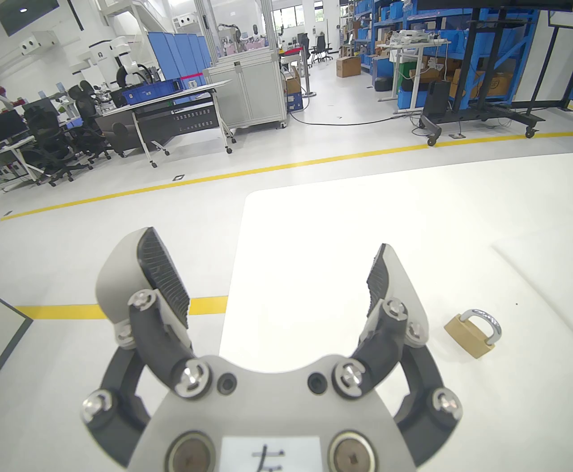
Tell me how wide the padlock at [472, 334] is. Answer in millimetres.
~45 millimetres.
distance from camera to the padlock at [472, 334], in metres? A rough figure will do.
~0.22 metres.
